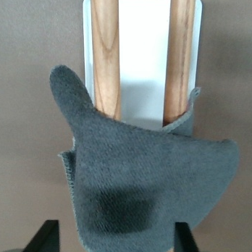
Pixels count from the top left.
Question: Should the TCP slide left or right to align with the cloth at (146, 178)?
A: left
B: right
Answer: B

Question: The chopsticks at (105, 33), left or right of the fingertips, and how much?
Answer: 4 mm to the left

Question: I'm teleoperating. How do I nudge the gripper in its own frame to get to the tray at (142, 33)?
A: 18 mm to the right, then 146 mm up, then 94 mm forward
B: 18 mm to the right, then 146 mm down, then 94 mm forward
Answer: A

